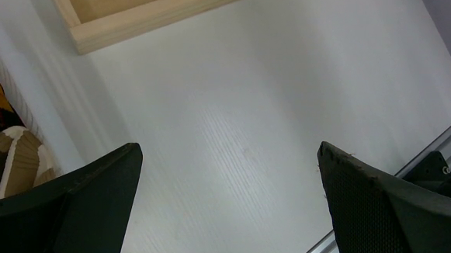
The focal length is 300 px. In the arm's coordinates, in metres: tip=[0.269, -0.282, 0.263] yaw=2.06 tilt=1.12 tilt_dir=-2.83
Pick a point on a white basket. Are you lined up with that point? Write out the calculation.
White basket: pixel (4, 62)
Spot straight below the gripper: (159, 166)
Error right in the image ≈ -0.145 m
Error up in the image ≈ 0.078 m
Image right, in the arm's axes = (cos(yaw), sin(yaw)) = (cos(2.06), sin(2.06)) = (-0.470, 0.883)
Image up, in the arm's axes = (-sin(yaw), cos(yaw)) = (-0.883, -0.470)
Move = error right * image right + error up * image up = -0.145 * (-0.470, 0.883) + 0.078 * (-0.883, -0.470) = (-0.001, -0.165) m
Goal = tip + move = (0.269, -0.282) + (-0.001, -0.165) = (0.268, -0.447) m
Length of the move = sqrt((-0.001)^2 + (-0.165)^2) = 0.165 m
Lined up (within 0.02 m)? 0.165 >= 0.02, so no
